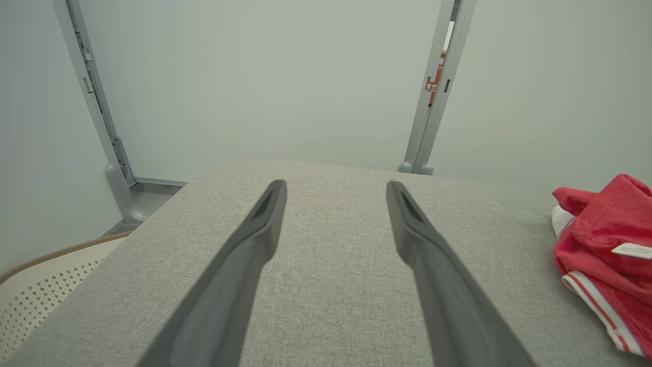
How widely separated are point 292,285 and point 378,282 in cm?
8.3

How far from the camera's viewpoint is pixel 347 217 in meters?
0.321

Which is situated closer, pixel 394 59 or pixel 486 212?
pixel 486 212

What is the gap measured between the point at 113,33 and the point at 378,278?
917 millimetres

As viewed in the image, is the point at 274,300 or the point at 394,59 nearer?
the point at 274,300

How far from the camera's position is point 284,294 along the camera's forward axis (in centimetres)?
22.6

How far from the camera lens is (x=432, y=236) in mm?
75

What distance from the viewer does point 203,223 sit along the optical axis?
1.015ft

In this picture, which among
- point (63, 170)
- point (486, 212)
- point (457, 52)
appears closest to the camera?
point (486, 212)

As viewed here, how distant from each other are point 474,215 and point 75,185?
81.4 centimetres

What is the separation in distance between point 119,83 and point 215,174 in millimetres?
602

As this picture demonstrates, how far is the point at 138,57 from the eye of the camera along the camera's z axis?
69.1cm

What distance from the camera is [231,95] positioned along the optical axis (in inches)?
28.67

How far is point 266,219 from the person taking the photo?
8.4 centimetres

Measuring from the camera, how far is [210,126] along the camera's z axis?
0.780m

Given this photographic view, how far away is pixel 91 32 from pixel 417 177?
94.6 cm

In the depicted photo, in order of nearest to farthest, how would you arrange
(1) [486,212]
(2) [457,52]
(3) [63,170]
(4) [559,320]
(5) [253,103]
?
(4) [559,320] → (1) [486,212] → (3) [63,170] → (2) [457,52] → (5) [253,103]

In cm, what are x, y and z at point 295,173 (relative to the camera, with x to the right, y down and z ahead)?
(-5.4, -0.3, 42.6)

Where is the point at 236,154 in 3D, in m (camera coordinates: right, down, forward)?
(-0.299, -0.070, 0.816)

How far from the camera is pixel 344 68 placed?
2.208 feet

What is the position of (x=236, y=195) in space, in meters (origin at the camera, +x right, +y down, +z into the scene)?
(-0.131, 0.029, 0.361)

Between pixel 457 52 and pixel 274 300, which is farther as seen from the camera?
pixel 457 52

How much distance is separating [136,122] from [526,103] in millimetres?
1182
